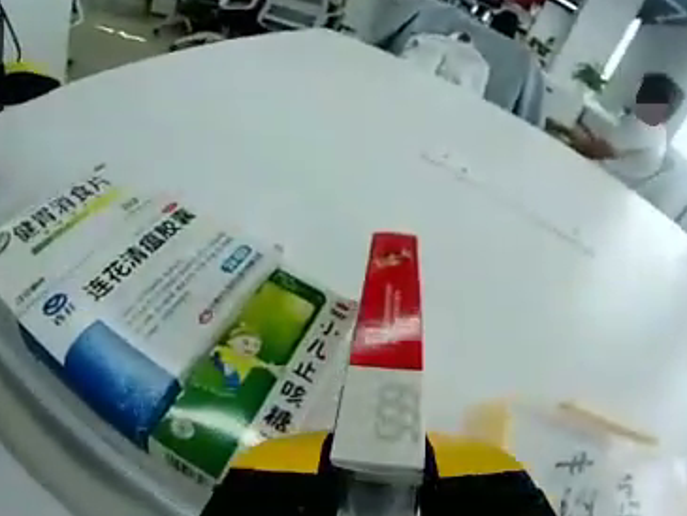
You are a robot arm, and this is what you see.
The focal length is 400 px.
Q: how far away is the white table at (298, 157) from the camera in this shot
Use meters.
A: 0.428 m
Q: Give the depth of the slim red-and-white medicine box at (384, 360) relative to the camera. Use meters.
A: 0.125 m
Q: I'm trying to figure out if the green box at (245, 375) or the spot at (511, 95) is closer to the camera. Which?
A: the green box at (245, 375)
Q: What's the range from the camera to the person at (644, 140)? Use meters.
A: 1.438 m
